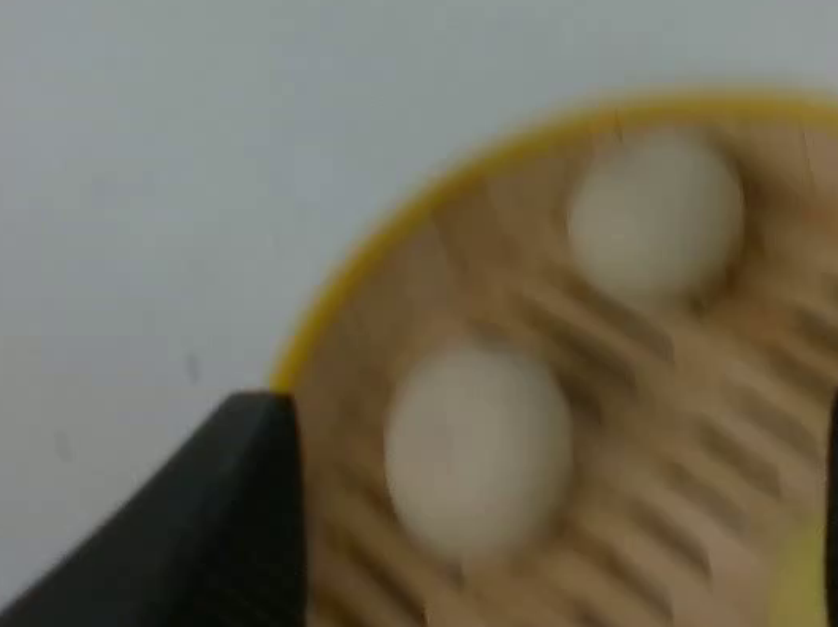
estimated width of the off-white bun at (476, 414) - 4.9 cm
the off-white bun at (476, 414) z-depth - 37.2 cm
